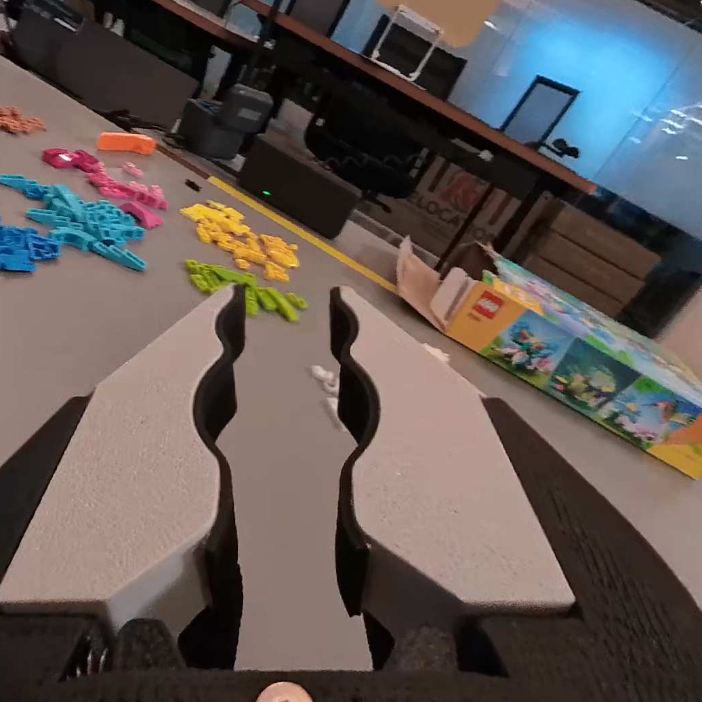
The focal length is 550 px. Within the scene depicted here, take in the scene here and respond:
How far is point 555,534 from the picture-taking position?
0.076 metres

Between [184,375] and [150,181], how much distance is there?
430mm

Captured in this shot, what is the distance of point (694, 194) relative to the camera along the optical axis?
143.87 inches

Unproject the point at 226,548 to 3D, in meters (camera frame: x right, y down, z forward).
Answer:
(-0.017, 0.027, 0.073)

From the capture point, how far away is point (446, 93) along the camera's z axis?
2547mm

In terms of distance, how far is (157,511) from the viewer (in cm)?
7.3

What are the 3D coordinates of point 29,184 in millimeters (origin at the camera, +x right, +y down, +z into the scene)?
(-212, -109, 333)

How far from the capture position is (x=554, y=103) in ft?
7.677

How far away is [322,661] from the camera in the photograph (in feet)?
0.603

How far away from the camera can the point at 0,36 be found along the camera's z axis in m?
0.645

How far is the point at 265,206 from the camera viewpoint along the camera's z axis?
1.892ft

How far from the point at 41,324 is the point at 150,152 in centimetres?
34.0

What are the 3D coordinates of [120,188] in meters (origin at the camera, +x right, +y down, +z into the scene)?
(-0.182, -0.127, 0.406)

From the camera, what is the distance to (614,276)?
389.6cm
